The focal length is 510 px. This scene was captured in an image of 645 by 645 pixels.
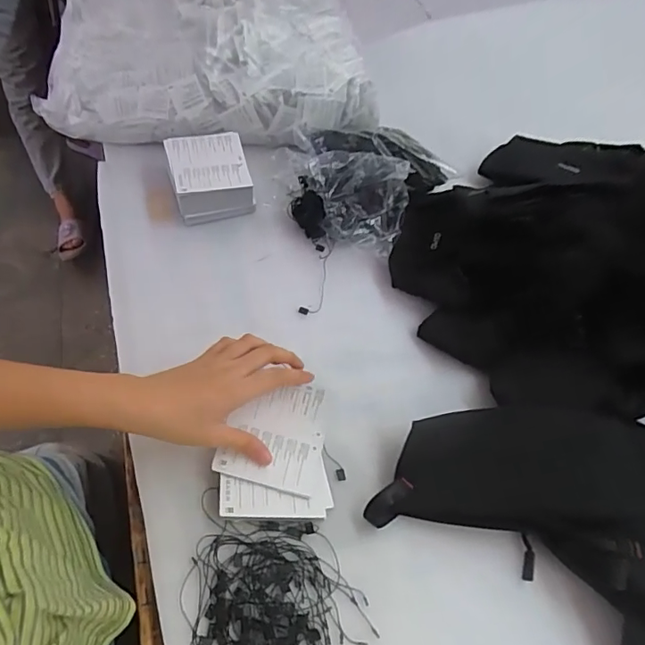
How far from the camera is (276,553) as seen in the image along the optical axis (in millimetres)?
422

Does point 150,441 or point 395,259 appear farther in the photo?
point 395,259

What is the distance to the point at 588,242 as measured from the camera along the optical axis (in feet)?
1.685

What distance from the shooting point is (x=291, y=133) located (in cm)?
67.2

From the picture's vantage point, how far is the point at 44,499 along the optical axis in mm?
410

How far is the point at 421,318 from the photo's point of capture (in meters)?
0.589

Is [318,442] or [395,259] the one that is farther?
[395,259]

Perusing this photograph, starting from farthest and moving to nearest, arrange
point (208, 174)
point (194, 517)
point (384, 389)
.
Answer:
1. point (208, 174)
2. point (384, 389)
3. point (194, 517)

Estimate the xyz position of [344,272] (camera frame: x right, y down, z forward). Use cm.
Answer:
(2.1, -5.8, 60.3)

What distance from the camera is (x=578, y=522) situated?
440mm

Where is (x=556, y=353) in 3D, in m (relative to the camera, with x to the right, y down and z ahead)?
(0.220, 0.031, 0.540)

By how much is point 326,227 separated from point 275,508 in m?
0.324

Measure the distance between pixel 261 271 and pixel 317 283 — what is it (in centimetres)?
6.5

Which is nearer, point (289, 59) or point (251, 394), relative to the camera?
point (251, 394)

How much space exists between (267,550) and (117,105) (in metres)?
0.536

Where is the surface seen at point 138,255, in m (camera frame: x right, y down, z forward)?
(-0.221, -0.080, 0.578)

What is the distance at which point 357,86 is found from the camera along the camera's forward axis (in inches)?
26.57

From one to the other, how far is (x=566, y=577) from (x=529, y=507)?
0.073 metres

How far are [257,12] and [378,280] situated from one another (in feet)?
1.381

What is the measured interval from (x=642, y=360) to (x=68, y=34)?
0.804 meters

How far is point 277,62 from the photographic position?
2.184 ft

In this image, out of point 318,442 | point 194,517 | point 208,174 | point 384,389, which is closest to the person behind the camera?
point 194,517

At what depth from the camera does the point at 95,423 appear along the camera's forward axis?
14.93 inches
